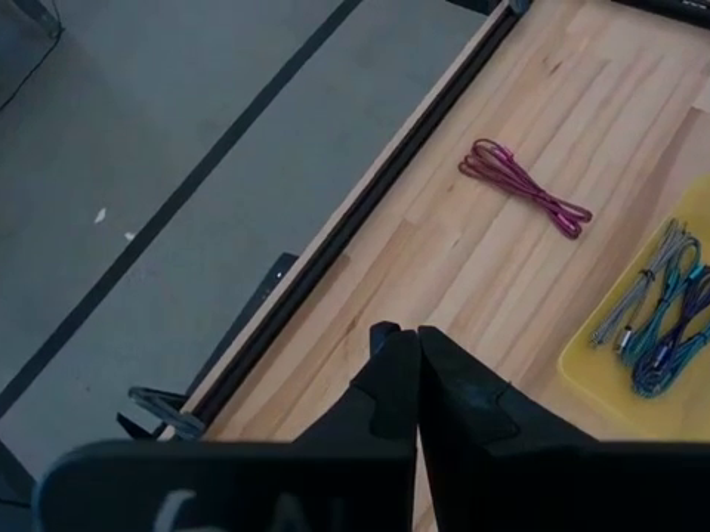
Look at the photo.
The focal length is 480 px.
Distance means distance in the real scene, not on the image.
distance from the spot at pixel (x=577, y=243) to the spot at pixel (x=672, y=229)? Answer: 9.6 cm
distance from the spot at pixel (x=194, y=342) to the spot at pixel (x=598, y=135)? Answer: 130.0 cm
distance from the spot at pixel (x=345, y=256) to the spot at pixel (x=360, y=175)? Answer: 105.9 cm
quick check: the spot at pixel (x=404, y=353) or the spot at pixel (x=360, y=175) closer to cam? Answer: the spot at pixel (x=404, y=353)
